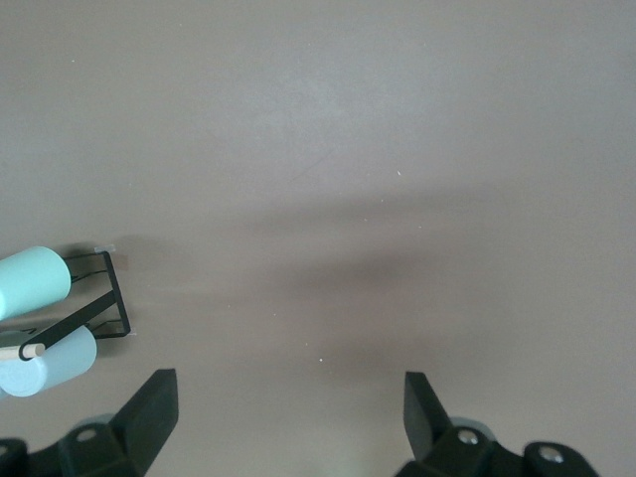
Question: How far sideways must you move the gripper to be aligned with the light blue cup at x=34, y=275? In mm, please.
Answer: 316 mm left.

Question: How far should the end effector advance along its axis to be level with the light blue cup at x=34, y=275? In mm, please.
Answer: Approximately 278 mm.

